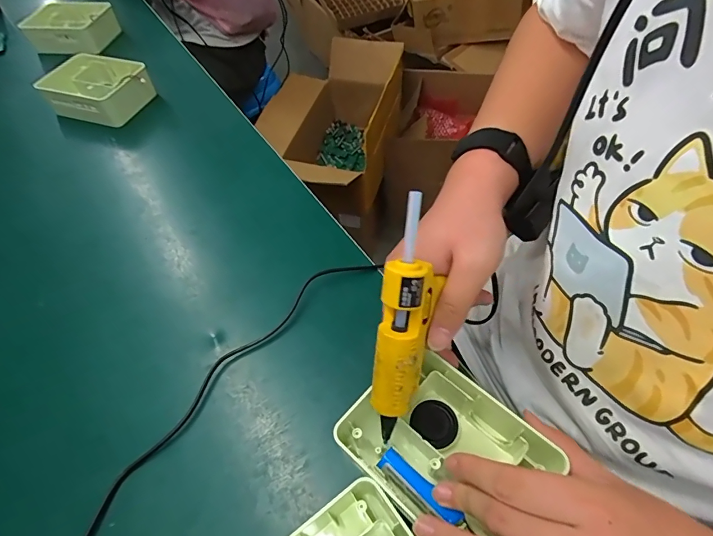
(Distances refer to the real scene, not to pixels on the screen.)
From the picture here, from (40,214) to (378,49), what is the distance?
39.56 inches

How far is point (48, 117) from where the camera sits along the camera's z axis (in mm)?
670

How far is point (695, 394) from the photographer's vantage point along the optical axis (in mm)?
252

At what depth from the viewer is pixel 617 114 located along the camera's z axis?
238 millimetres

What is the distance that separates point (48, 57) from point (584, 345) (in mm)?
1016

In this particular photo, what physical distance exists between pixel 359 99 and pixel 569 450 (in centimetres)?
119.1

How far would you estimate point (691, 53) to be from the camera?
0.198 meters

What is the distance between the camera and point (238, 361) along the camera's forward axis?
0.400 metres

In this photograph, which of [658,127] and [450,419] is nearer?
[658,127]

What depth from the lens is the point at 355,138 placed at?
1.287 m

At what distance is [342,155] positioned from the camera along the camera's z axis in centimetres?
124.0

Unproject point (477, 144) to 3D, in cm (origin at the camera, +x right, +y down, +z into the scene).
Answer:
(10.4, -10.6, 35.4)

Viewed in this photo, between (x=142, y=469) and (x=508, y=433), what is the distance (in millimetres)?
301

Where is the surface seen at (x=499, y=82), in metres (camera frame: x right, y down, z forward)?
(0.138, -0.179, 0.400)

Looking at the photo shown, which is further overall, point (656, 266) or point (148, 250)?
point (148, 250)

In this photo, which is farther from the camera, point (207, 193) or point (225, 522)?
point (207, 193)

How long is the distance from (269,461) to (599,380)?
0.876ft

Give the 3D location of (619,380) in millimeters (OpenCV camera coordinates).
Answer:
(187, 80, 294)

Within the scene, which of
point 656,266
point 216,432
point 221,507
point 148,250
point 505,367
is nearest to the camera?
point 656,266

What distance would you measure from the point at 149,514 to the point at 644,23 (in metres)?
0.464

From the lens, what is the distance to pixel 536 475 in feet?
0.818

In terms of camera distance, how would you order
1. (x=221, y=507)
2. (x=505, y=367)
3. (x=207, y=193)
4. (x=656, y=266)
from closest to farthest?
(x=656, y=266), (x=221, y=507), (x=505, y=367), (x=207, y=193)

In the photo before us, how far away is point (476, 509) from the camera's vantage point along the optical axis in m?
0.269
